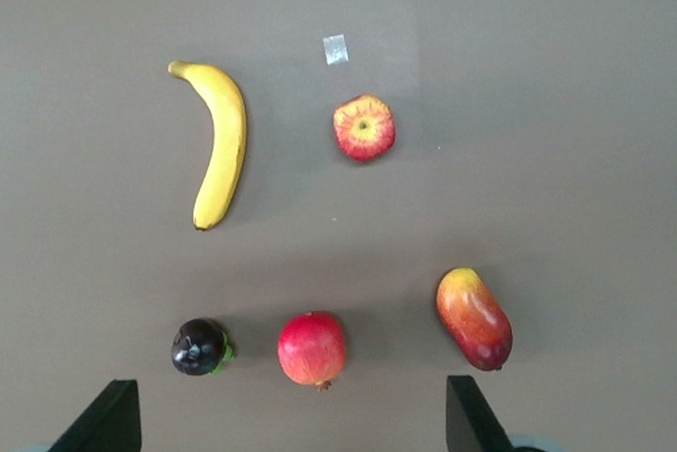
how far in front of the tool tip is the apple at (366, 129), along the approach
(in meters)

0.380 m

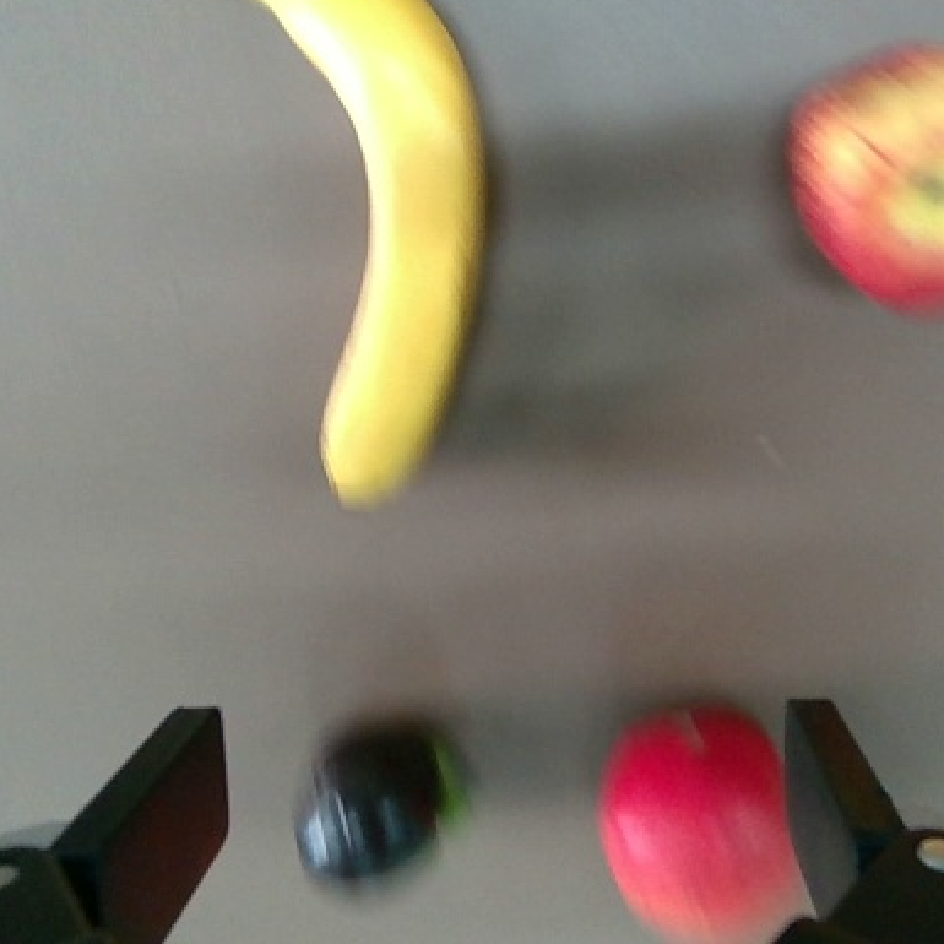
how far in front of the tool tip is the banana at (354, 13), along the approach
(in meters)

0.127 m

